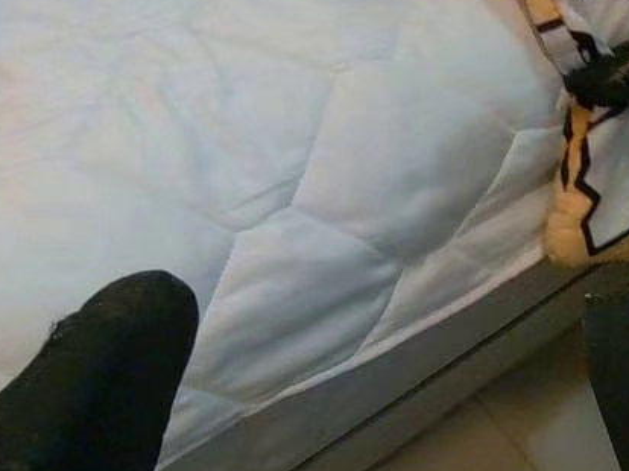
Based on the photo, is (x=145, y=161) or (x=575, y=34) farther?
(x=575, y=34)

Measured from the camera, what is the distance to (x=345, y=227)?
0.332 metres

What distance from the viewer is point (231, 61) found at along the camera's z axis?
0.345 metres

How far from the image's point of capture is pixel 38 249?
0.285 m

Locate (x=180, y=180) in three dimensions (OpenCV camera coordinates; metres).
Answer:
(-0.066, -0.027, 0.311)

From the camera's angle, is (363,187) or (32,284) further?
(363,187)

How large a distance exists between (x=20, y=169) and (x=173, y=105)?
0.081 meters

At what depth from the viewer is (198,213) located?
1.009 feet

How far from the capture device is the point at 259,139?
327 millimetres

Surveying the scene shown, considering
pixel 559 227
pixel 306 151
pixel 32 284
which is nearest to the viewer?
pixel 32 284

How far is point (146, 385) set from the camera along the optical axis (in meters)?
0.080

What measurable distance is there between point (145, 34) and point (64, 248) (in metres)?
0.136

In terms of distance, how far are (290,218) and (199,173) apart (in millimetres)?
51

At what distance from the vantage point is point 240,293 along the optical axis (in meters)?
0.311

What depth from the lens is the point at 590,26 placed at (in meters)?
0.356

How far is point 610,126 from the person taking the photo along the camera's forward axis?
0.369m

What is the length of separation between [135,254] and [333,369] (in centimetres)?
13.8

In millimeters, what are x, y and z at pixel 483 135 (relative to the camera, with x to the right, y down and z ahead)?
(98, -57, 357)

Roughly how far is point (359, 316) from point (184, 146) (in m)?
0.135

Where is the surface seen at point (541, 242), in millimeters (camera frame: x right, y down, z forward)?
(149, 5, 400)

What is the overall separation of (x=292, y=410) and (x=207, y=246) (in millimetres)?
133

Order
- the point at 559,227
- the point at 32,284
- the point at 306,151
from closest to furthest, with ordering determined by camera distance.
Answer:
the point at 32,284
the point at 306,151
the point at 559,227
